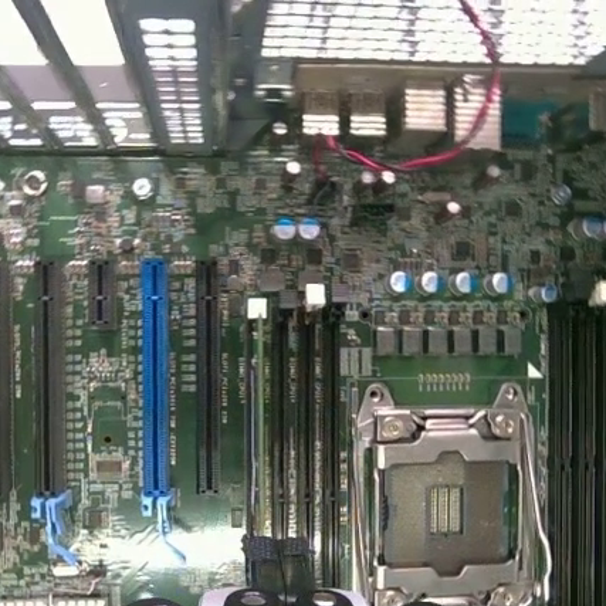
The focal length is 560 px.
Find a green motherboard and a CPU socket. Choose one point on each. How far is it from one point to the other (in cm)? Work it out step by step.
Green motherboard: at (124, 425), depth ~ 22.4 cm
CPU socket: at (447, 498), depth ~ 22.8 cm
Gap in the image plane ~ 13.5 cm
Depth gap = 22.8 - 22.4 = 0.4 cm
Total distance = sqrt(gap in the image plane**2 + depth gap**2) = sqrt(13.5**2 + 0.4**2) = 13.5 cm
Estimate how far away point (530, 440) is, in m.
0.230
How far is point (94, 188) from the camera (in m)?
0.220
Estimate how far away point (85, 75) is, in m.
0.159
